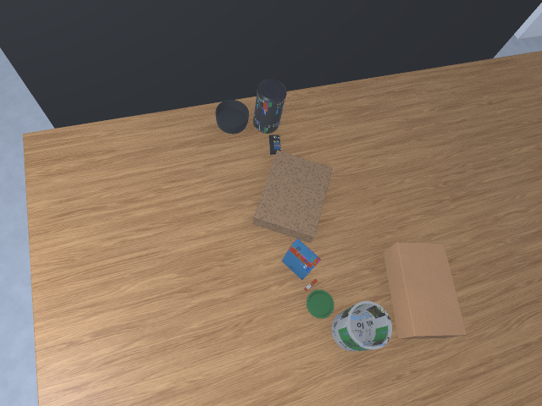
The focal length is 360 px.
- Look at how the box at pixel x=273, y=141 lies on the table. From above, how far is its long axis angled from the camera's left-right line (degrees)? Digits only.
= 86
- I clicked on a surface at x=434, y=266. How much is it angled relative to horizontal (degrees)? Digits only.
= 0
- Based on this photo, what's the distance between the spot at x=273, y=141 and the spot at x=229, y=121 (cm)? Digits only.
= 12.3
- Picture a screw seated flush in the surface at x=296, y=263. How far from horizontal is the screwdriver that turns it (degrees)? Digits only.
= 0
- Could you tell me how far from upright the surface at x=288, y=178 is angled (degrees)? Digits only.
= 90
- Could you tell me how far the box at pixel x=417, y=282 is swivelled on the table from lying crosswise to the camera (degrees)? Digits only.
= 88
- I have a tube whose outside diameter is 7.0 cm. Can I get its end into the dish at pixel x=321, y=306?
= No
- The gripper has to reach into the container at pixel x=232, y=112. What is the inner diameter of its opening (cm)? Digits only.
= 7.9
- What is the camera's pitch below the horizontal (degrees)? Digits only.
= 64
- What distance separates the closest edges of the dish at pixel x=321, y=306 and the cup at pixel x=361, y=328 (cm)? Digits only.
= 1.1
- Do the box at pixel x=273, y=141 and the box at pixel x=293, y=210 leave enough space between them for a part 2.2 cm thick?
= No
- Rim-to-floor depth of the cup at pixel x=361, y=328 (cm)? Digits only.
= 10.2
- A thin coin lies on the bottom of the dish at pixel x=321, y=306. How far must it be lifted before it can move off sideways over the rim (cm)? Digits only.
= 0.7
